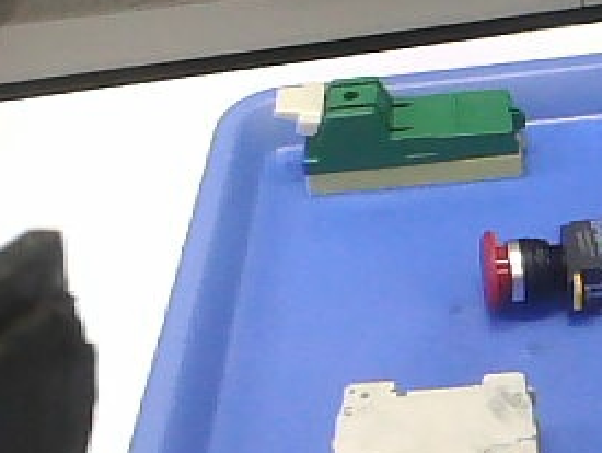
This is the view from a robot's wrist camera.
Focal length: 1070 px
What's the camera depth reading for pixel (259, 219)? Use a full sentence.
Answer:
The distance between the lens and pixel (259, 219) is 59.0 centimetres.
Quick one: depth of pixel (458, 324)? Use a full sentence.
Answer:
The estimated depth of pixel (458, 324) from the camera is 50.6 centimetres.
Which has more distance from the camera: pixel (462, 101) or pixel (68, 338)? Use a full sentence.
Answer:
In this photo, of pixel (68, 338) and pixel (462, 101), the more distant one is pixel (462, 101).
